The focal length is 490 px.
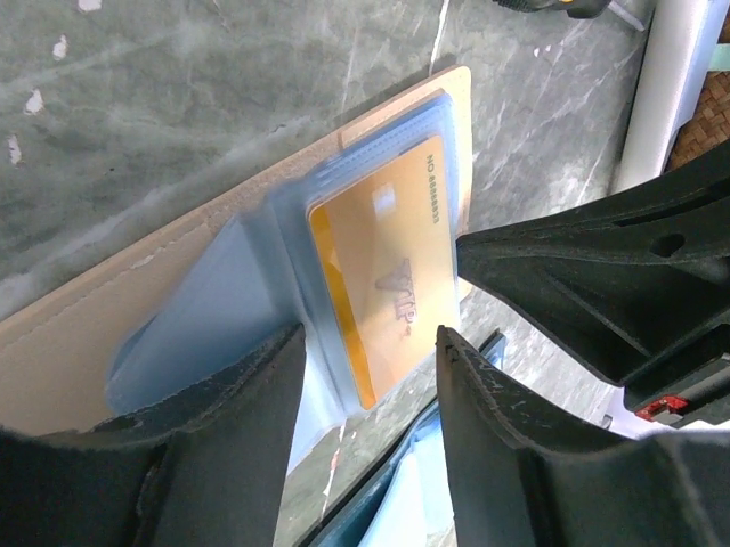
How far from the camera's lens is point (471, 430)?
8.5 centimetres

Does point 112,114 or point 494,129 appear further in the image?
point 494,129

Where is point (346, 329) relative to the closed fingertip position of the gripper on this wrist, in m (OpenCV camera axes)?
(-0.007, 0.000, 0.011)

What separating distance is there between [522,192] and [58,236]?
20.1cm

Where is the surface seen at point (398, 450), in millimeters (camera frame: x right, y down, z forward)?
(16, 82, 226)

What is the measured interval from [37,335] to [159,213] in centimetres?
3.4

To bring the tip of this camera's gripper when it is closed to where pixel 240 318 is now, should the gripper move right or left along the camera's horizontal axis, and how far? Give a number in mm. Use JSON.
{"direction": "left", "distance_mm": 35}

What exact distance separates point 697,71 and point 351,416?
38.7 centimetres

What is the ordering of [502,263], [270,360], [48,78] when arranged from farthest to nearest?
[502,263]
[270,360]
[48,78]

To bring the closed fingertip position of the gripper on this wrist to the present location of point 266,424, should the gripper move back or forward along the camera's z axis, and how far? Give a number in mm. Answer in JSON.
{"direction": "back", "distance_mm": 43}

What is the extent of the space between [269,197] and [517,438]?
90mm

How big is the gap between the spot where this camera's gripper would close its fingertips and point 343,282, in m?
0.018

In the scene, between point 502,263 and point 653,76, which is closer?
point 502,263

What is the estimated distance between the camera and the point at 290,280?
0.480 ft

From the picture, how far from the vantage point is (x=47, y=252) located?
0.319ft

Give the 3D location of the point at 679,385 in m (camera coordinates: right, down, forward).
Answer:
(0.100, 0.036, 0.151)

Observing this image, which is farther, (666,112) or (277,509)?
(666,112)

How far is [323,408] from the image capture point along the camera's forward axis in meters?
0.179

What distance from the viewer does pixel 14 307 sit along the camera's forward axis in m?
0.096

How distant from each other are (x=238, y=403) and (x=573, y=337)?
0.137 m

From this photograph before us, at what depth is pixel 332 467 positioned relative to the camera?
0.199 m

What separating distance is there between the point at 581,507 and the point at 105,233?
0.099 m

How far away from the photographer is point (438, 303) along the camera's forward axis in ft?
0.639

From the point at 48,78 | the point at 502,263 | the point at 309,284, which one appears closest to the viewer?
the point at 48,78

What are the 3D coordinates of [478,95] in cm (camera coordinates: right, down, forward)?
(4.3, -6.8, 18.5)

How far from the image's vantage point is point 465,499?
0.302ft

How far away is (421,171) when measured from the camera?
160mm
